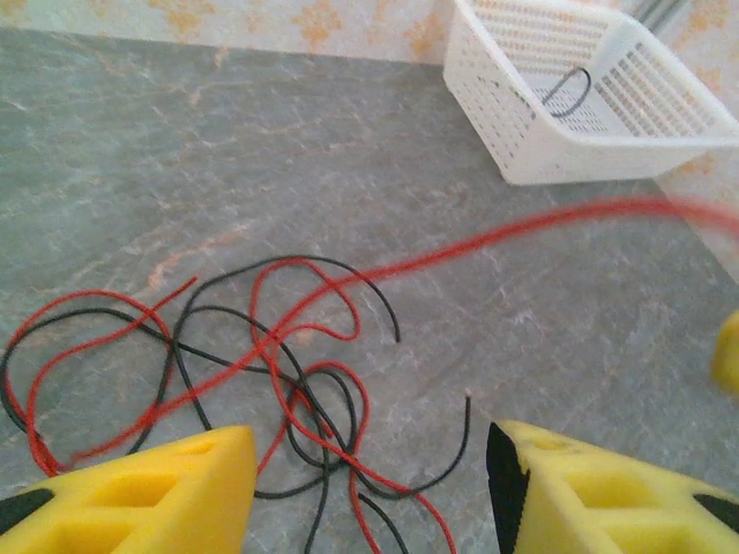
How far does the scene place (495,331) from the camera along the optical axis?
1.298ft

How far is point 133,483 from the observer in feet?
0.237

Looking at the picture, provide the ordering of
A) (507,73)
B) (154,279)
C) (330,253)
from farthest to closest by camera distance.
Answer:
1. (507,73)
2. (330,253)
3. (154,279)

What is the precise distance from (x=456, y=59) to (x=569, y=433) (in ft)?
1.382

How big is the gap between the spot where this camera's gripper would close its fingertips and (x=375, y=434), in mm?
231

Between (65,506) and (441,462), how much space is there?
0.290m

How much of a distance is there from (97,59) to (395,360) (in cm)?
38.3

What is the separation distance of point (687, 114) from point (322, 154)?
501 millimetres

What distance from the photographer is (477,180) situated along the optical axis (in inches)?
19.73

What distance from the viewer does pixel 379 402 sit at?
326mm

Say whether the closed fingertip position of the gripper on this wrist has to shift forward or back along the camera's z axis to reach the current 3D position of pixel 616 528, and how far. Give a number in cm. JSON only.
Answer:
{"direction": "back", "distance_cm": 3.7}

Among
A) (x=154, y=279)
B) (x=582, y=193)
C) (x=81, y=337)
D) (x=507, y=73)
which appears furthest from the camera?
(x=582, y=193)

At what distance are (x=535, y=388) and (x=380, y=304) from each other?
148 millimetres

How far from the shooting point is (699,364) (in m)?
0.459

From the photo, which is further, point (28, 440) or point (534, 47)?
point (534, 47)

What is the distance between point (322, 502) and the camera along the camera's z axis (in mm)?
274

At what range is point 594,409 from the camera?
0.385m

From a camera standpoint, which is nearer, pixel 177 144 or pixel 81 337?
pixel 81 337

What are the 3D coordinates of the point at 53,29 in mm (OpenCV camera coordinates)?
(-286, -229, 414)

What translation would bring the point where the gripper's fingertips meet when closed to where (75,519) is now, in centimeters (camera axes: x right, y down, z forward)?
(-3.9, -0.3, -3.4)

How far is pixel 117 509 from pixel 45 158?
37.2cm

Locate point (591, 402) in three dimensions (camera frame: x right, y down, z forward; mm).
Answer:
(196, 107, 388)

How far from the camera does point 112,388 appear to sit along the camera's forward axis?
275 millimetres

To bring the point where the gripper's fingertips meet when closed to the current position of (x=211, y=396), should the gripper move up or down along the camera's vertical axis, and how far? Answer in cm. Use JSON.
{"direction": "down", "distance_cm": 4.2}

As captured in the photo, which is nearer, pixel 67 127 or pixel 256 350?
pixel 256 350

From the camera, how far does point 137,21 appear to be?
1.427ft

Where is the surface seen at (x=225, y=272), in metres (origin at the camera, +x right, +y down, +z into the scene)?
(-0.104, -0.004, 0.341)
